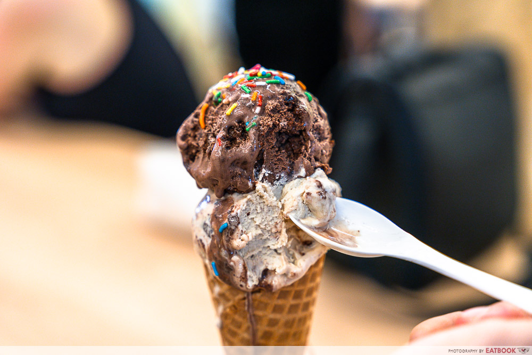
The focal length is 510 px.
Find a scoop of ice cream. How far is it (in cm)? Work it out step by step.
Pixel: (255, 132)
Edges: (180, 149), (326, 116)
Apparent size = sqrt((326 - 180)^2 + (149 - 116)^2) = 150 px
Actual size ≈ 6.2 cm
Distance = focal length * actual size / apparent size = 510 * 6.2 / 150 = 21.1 cm
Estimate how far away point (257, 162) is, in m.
0.211
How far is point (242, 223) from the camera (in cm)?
20.7
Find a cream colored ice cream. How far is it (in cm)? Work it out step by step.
Pixel: (264, 231)
Edges: (202, 256), (339, 193)
Apparent size = sqrt((339 - 202)^2 + (256 - 193)^2) = 151 px
Actual size ≈ 6.2 cm
Distance = focal length * actual size / apparent size = 510 * 6.2 / 151 = 20.9 cm
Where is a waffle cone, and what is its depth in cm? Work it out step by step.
Pixel: (266, 311)
Edges: (219, 317), (315, 303)
Apparent size = sqrt((315 - 219)^2 + (317 - 303)^2) = 97 px
Actual size ≈ 4.3 cm
Distance = focal length * actual size / apparent size = 510 * 4.3 / 97 = 22.6 cm
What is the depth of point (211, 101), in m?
0.222
